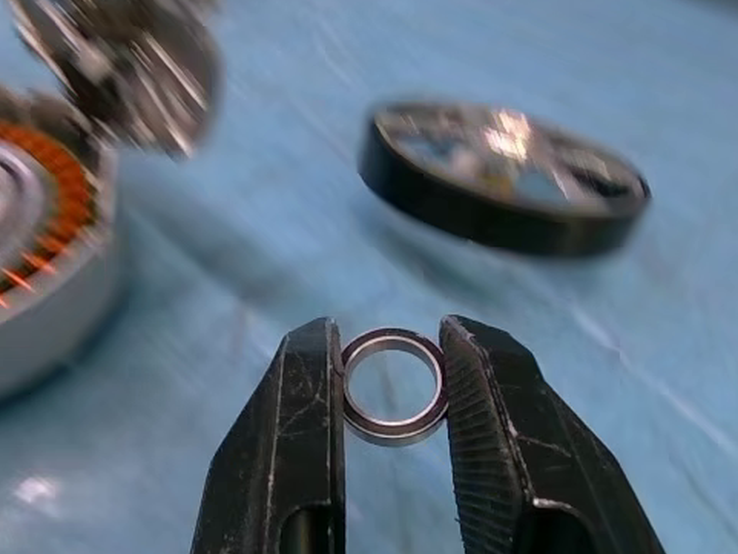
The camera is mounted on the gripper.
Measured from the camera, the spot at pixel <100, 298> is 5.6 in away.
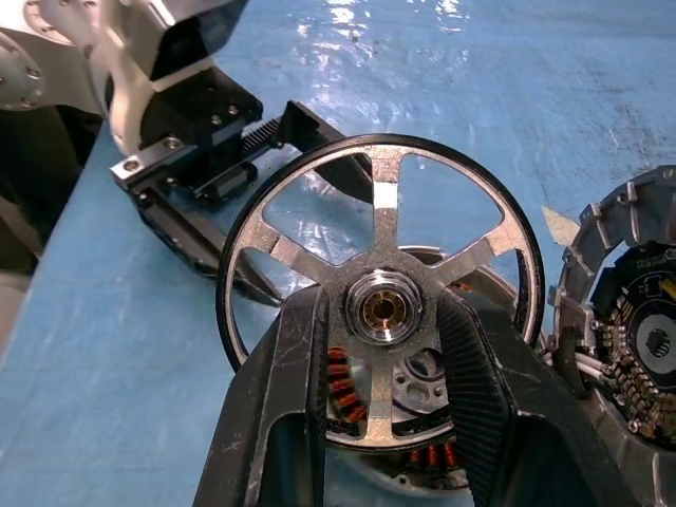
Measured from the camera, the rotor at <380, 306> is 4.0 in away.
